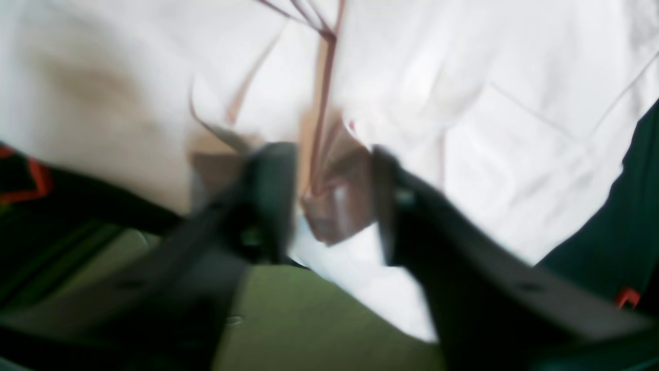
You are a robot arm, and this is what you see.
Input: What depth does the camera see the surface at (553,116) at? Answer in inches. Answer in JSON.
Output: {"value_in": 6.9}
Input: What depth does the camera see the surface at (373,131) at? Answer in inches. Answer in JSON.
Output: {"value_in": 6.0}
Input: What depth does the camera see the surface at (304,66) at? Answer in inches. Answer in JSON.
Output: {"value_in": 5.7}
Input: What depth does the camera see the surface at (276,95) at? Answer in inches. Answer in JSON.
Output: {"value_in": 5.7}
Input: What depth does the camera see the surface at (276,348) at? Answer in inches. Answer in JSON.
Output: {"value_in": 45.3}
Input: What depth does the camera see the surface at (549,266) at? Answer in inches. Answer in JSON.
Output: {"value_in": 9.0}
